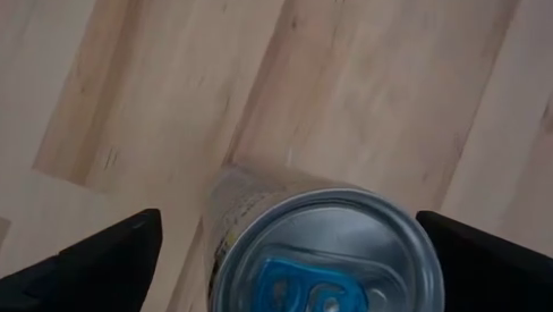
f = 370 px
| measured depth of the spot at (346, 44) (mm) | 219 |
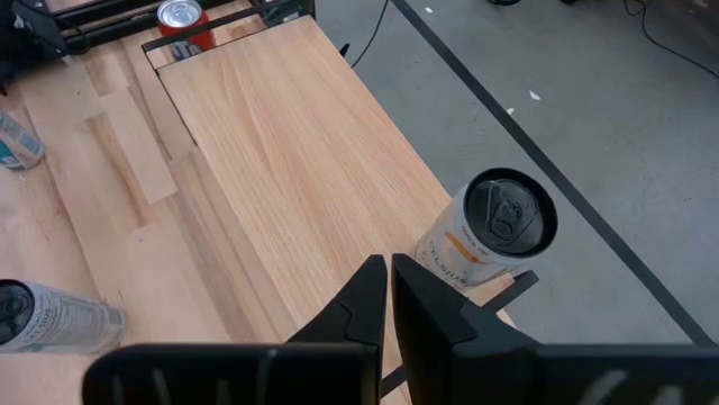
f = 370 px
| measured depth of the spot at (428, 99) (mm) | 1690 |
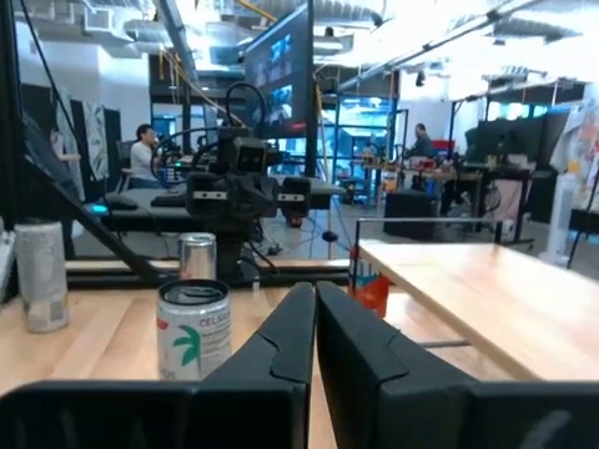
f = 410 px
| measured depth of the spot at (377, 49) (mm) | 4817 |
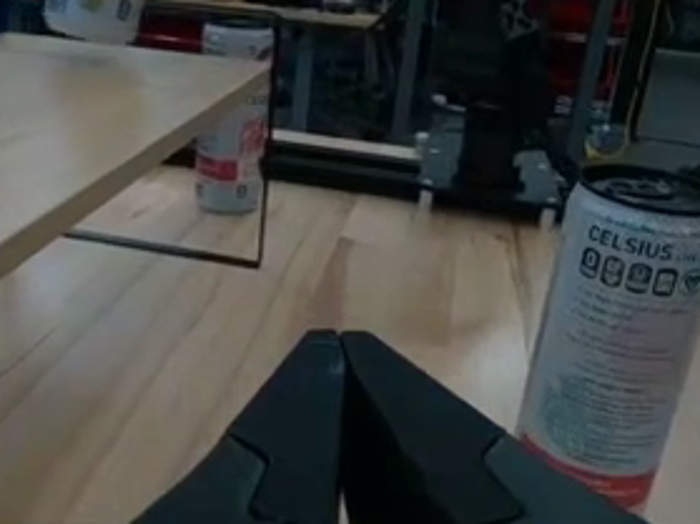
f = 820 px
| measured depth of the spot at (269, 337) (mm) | 496 |
